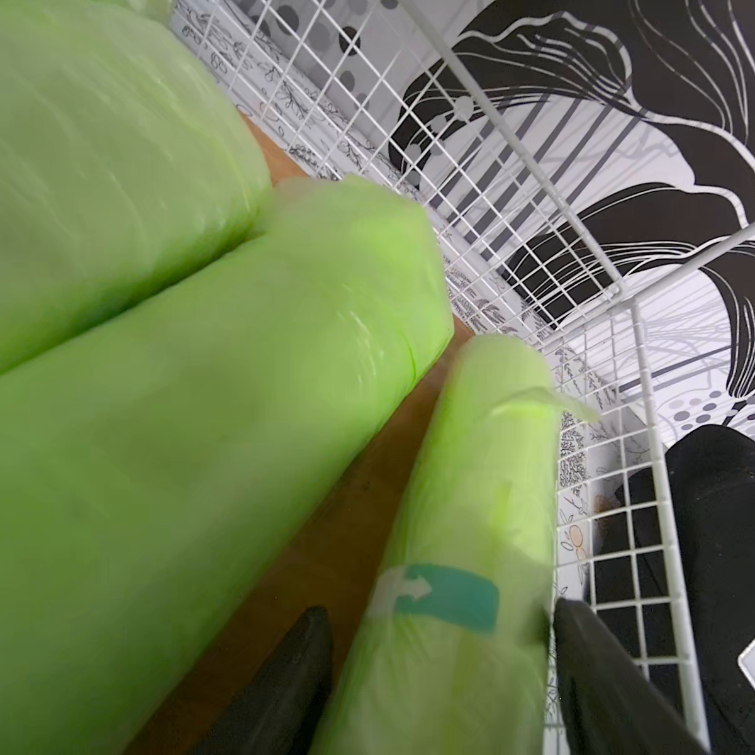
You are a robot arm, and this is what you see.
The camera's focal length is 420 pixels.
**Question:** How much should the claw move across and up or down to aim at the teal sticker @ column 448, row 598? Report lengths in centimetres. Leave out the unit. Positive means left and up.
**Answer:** -0.1, 1.6

